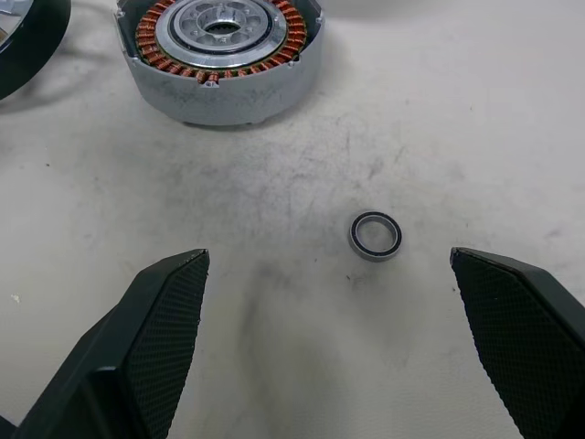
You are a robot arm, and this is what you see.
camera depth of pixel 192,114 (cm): 15.0
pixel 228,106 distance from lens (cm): 14.7
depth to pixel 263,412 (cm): 10.8
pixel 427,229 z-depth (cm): 13.9
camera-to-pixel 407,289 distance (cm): 12.7
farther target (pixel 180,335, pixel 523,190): pixel 523,190
